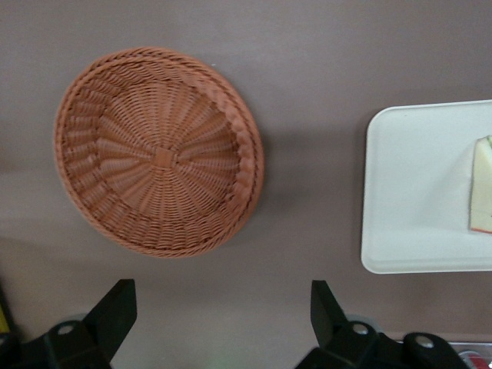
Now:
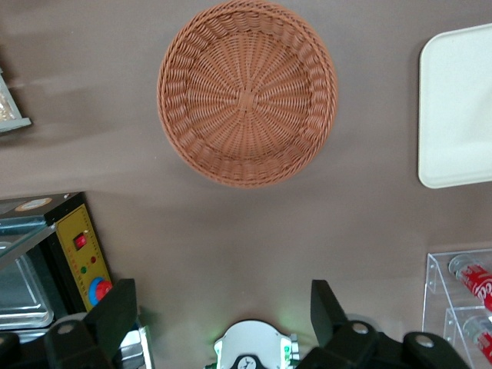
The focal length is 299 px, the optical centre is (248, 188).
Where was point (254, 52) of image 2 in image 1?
[174, 105]
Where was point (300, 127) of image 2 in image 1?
[227, 192]
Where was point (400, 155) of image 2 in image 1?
[342, 233]
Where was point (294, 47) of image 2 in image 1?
[220, 104]
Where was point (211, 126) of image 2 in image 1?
[126, 181]
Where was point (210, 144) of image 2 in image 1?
[124, 200]
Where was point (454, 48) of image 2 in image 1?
[407, 124]
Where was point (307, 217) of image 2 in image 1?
[236, 287]
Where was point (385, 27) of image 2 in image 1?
[329, 91]
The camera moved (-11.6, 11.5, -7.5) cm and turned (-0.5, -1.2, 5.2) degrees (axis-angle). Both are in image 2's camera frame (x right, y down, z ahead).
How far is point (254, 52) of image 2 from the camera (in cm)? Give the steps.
In image 1: (174, 105)
Lens distortion: small
With the camera's turn undone = (174, 105) rotated by (0.5, 1.2, -5.2) degrees = (173, 109)
Disparity in x = 173 - 254 = -81 px
Pixels from centre = 173 - 248 = -75 px
Depth = (focal length · move right - pixels from centre · move ahead) / disparity = (299 · (-11.6) - (-75) · (-7.5)) / (-81) = (-3468.4 - 562.5) / (-81) = -4030.9 / (-81) = 49.8 cm
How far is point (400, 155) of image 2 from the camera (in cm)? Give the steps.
In image 1: (342, 233)
Lens distortion: small
With the camera's turn undone = (342, 233) rotated by (0.5, 1.2, -5.2) degrees = (352, 222)
Disparity in y = 222 - 155 = 67 px
Pixels from centre = 222 - 188 = 34 px
Depth = (focal length · move down - pixels from centre · move ahead) / disparity = (299 · 11.5 - 34 · (-7.5)) / 67 = (3438.5 - (-255)) / 67 = 3693.5 / 67 = 55.1 cm
